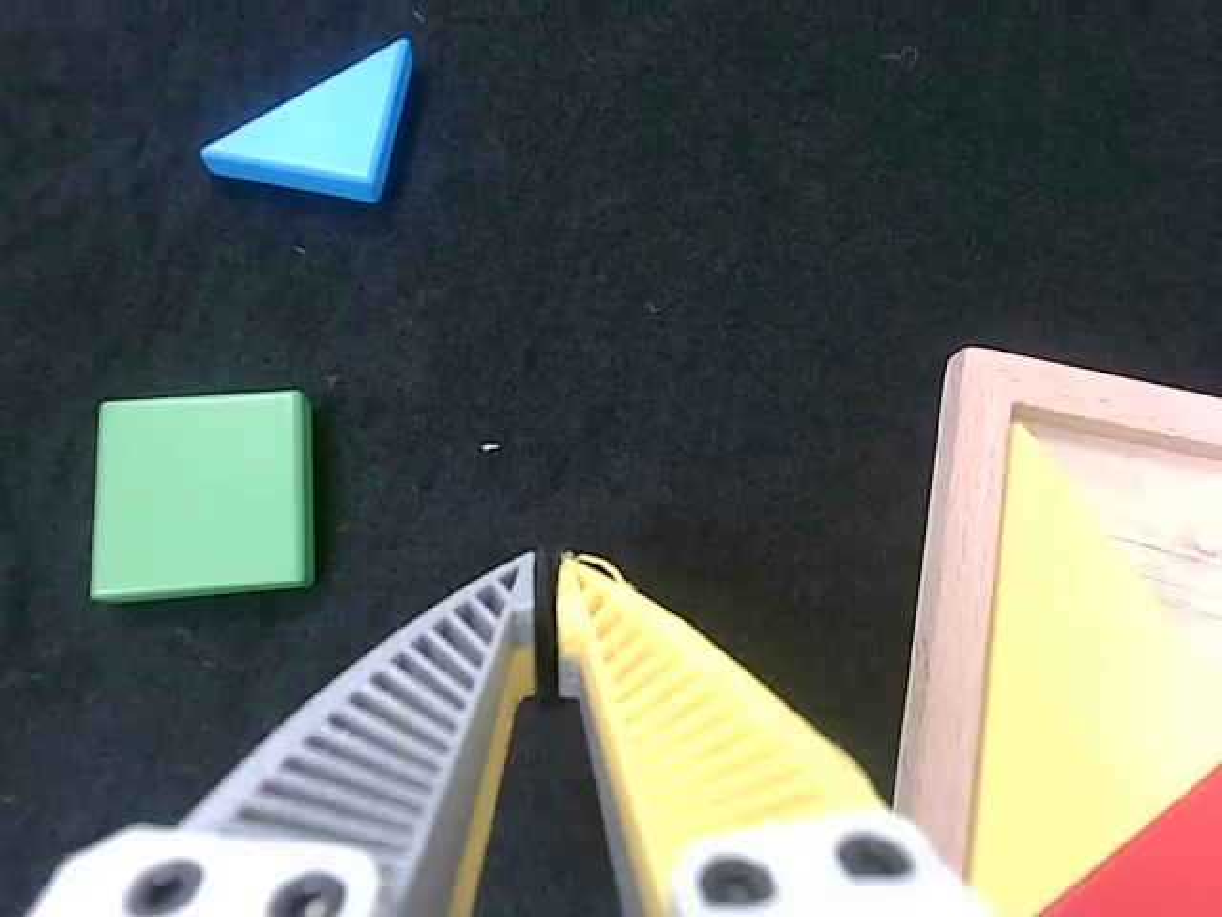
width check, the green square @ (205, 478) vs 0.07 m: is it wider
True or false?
false
